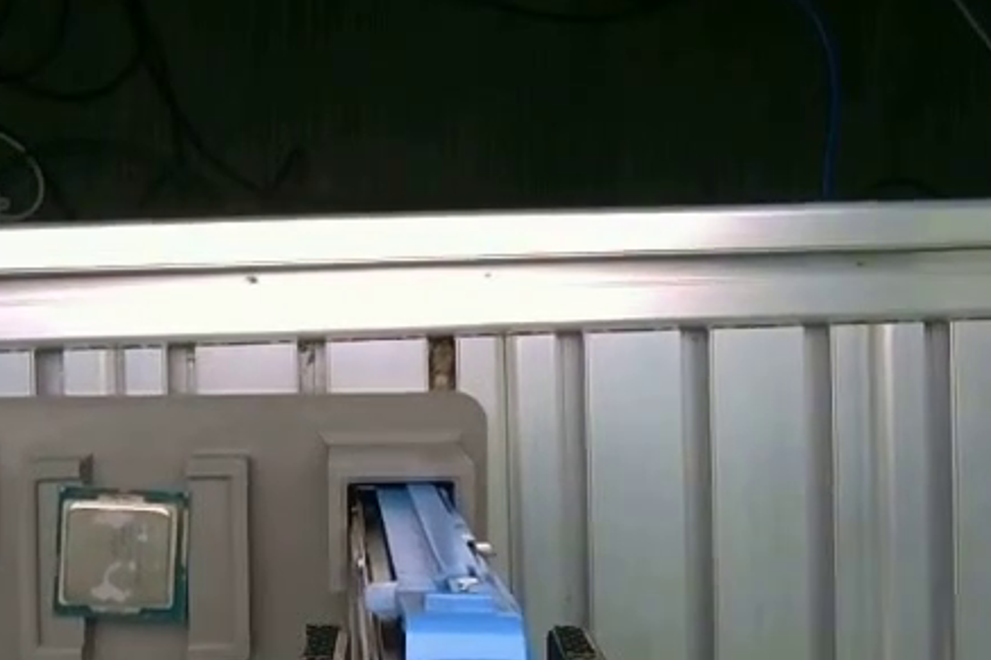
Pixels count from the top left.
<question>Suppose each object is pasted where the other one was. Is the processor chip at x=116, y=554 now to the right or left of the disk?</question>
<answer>right</answer>
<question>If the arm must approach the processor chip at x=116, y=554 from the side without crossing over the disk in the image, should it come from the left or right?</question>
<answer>left</answer>
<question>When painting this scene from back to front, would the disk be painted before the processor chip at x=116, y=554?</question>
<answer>no</answer>
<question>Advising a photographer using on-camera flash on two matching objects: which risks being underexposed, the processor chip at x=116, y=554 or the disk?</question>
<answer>the processor chip</answer>
